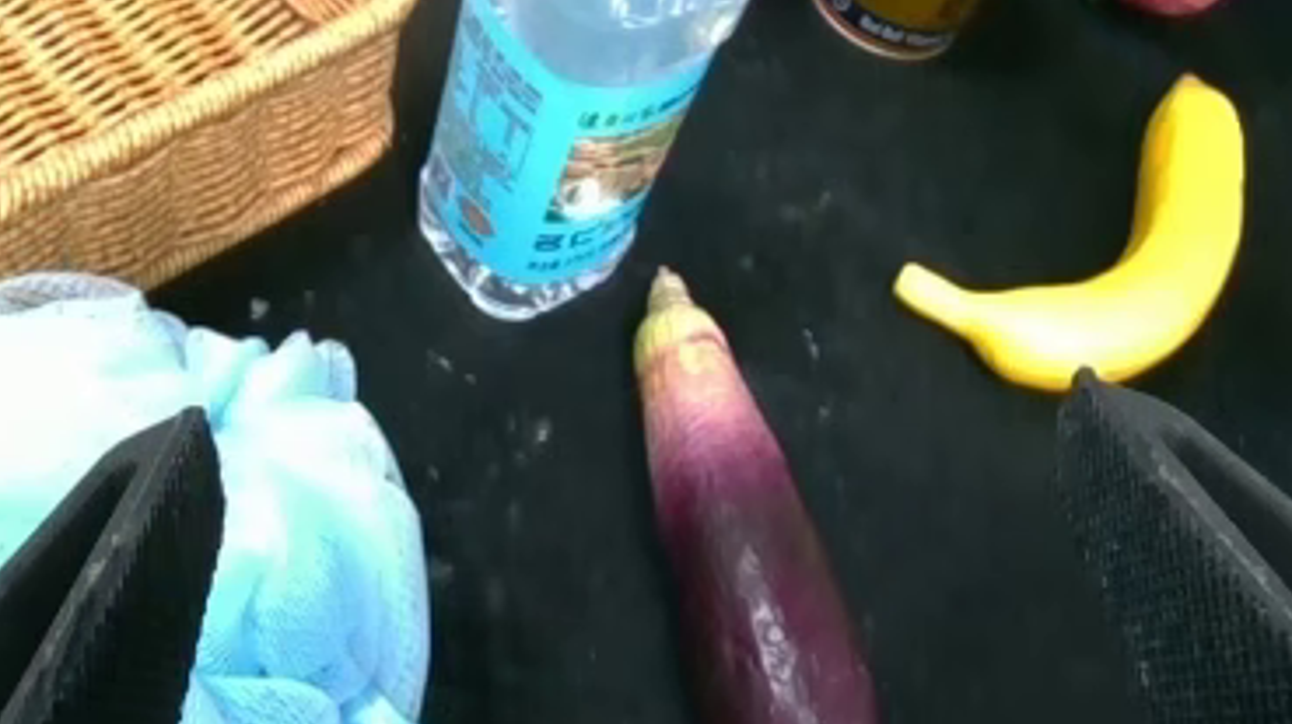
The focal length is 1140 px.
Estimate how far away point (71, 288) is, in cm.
24.8
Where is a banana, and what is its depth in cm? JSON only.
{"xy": [1115, 320], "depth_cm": 37.2}
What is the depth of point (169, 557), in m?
0.11
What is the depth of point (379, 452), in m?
0.23
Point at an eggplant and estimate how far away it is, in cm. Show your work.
Position in the image: (782, 676)
Opposite edges: (675, 570), (809, 529)
Span in pixels = √((809 - 675)² + (570 - 529)²) = 140 px
True span ≈ 3.7 cm
Depth = focal length · true span / span in pixels = 1140 · 3.7 / 140 = 30.1 cm
